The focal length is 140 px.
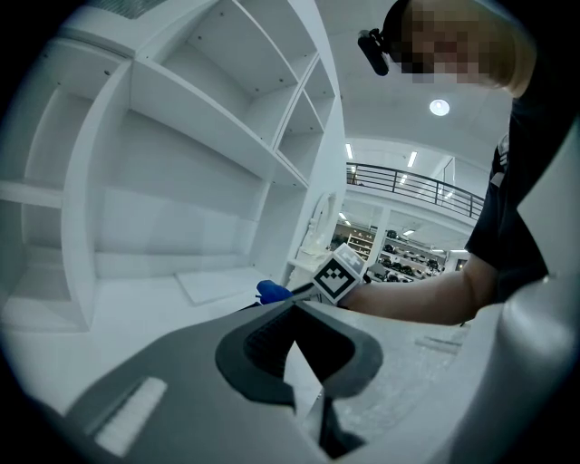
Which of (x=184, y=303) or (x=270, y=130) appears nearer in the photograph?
(x=184, y=303)

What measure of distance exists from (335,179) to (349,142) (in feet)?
12.618

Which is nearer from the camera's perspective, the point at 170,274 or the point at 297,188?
the point at 170,274

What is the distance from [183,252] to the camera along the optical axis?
1.539ft

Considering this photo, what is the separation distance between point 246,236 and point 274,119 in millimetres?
576

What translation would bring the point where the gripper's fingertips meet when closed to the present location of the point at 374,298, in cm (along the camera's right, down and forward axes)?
(14.2, 6.5, 10.3)

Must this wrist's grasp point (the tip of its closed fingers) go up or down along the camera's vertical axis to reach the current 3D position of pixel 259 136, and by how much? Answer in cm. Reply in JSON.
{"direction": "up", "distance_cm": 38.3}

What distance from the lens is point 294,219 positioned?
66.3cm

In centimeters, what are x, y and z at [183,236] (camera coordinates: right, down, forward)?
(-42.7, 1.3, 45.9)

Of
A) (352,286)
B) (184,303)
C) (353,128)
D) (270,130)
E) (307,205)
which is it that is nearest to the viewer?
(352,286)

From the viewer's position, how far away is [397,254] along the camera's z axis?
136.50 inches

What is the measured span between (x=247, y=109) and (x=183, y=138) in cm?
30.5

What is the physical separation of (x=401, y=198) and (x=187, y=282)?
4572 millimetres

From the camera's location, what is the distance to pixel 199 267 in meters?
0.514

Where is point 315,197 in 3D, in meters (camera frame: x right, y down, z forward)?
(0.241, -0.366, 1.336)

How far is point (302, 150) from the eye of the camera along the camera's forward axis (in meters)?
0.654

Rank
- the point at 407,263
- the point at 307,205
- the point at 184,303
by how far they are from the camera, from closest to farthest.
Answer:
1. the point at 184,303
2. the point at 307,205
3. the point at 407,263

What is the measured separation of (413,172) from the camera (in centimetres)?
336.9

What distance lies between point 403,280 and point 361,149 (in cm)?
450.0

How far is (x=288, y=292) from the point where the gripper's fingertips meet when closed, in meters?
0.226

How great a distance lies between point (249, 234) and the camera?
761 mm

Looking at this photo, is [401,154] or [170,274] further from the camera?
[401,154]

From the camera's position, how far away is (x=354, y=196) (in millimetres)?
3842

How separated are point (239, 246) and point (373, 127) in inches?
205.43

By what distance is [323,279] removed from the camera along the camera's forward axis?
8.76 inches

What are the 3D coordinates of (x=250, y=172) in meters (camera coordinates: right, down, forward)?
(-0.207, -0.307, 0.641)

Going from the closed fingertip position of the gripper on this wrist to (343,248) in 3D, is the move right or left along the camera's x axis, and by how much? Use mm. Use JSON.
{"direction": "right", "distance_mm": 86}
